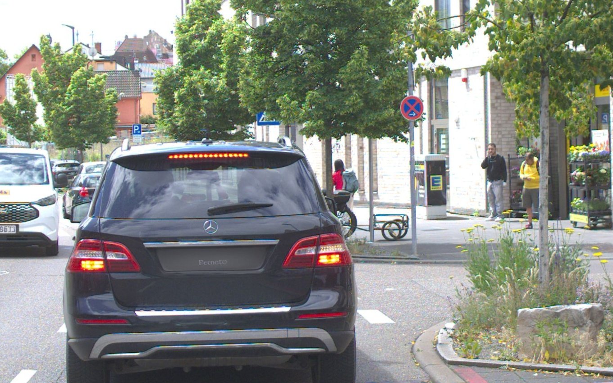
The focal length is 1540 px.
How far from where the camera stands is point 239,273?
9355 mm

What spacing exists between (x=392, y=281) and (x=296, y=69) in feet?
27.7

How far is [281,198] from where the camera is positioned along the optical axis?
9.80m

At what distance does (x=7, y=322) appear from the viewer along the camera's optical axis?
1575 centimetres

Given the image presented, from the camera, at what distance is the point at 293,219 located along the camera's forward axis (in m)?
9.52

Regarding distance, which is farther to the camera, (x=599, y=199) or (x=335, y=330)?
(x=599, y=199)

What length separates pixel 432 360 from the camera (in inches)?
479

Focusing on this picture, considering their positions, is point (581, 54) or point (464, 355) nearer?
point (464, 355)

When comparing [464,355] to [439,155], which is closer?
[464,355]

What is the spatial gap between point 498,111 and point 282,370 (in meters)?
28.2

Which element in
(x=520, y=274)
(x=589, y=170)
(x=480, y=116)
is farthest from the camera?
(x=480, y=116)

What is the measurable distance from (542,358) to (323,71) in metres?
15.8

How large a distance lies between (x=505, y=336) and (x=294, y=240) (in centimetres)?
432

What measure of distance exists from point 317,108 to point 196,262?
17.4 m

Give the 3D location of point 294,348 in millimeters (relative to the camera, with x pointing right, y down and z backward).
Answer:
(-70, 936, -9256)

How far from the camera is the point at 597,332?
1138 centimetres

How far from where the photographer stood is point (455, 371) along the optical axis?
11.4 meters

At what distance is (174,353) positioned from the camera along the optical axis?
9176mm

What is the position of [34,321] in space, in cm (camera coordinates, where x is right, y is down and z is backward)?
(-283, 135, -1603)

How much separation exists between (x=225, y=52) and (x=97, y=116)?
2547 cm

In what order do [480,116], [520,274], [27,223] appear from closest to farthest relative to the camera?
[520,274], [27,223], [480,116]

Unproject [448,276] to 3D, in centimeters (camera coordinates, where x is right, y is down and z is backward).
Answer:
(205, 122, -2235)

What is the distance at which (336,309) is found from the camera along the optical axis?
9381 mm
